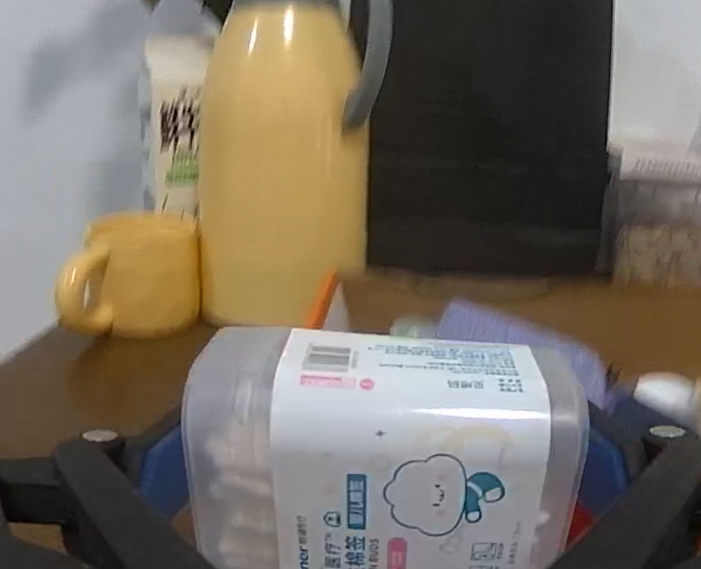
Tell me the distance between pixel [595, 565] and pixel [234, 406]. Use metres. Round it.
0.06 m
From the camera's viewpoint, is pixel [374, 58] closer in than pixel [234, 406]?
no
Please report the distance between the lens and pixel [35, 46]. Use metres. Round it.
0.73 m
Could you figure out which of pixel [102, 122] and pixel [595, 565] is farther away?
pixel [102, 122]
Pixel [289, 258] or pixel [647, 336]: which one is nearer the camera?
pixel [647, 336]
